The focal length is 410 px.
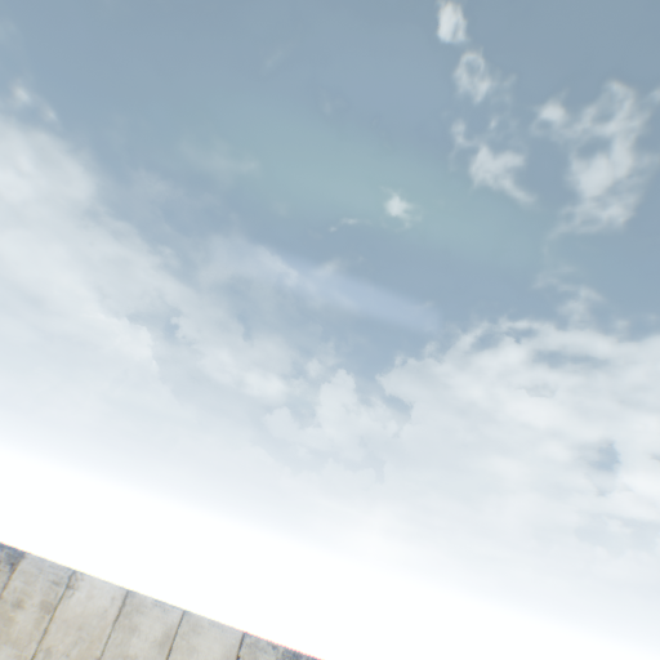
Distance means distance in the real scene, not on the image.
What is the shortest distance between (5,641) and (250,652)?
184 inches

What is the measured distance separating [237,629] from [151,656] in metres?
1.59

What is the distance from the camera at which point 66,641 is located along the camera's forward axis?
23.7 feet

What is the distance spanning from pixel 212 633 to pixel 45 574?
3.62 meters

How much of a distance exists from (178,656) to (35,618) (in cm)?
295

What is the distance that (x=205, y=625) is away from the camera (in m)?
7.27

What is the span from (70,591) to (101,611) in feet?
2.58

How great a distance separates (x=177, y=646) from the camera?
712 centimetres

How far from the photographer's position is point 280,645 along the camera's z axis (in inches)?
280

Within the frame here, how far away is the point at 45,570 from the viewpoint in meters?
7.84

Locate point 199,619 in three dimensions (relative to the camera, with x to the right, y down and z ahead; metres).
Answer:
(-2.46, 5.45, 7.32)

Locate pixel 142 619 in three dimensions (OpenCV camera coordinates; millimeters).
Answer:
(-3549, 5494, 7356)

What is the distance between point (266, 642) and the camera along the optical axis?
7.10m

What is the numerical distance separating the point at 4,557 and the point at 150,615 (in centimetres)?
339

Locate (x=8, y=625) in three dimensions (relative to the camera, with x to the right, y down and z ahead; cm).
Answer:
(-614, 568, 738)

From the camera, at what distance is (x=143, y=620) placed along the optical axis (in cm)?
734

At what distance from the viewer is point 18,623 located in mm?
7393

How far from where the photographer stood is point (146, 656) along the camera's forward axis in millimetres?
7055
